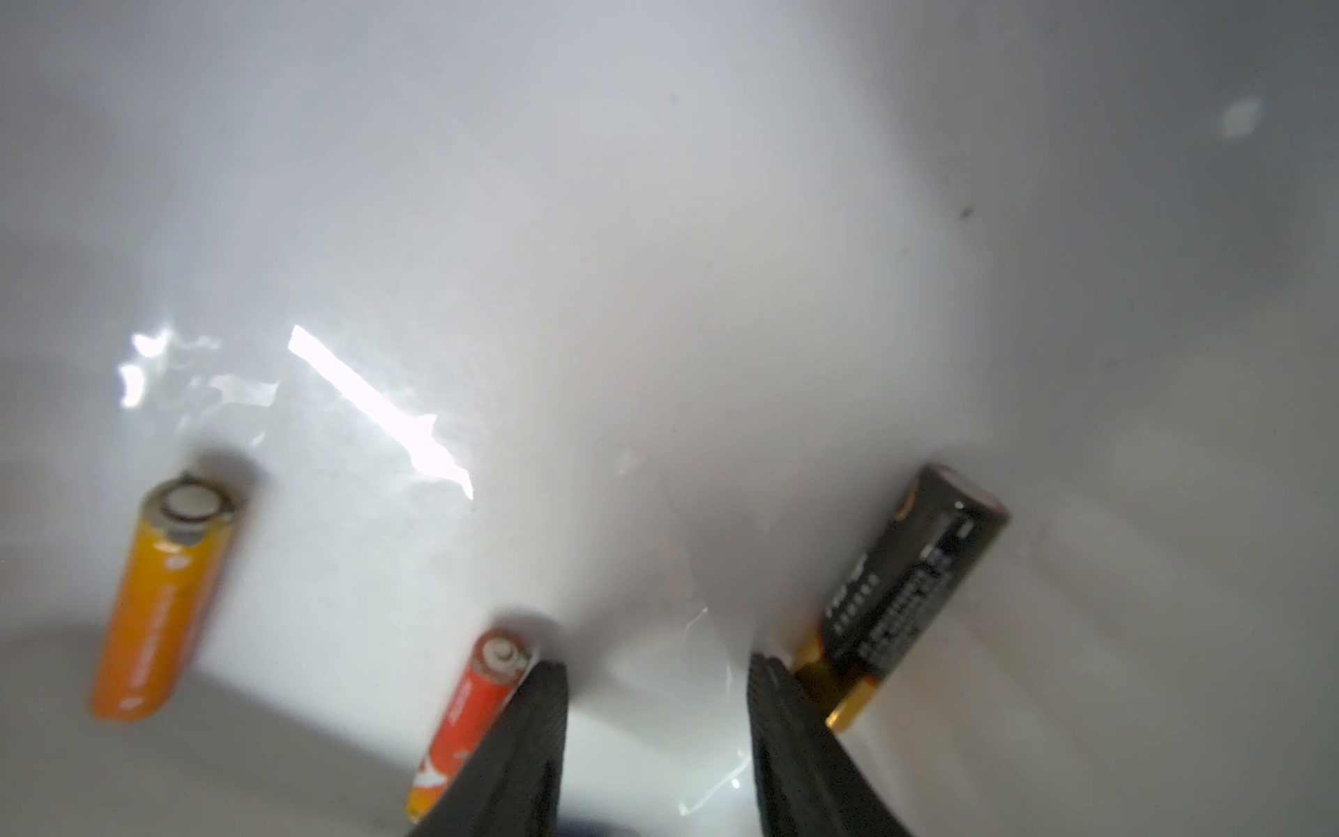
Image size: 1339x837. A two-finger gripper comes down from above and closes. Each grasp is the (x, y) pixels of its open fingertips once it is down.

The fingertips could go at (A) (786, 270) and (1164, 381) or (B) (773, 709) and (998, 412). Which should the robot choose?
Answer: B

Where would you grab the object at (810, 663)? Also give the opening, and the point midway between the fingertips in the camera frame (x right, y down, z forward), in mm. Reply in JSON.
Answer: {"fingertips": [[804, 555], [948, 612]], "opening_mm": 36, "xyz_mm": [41, 29, 88]}

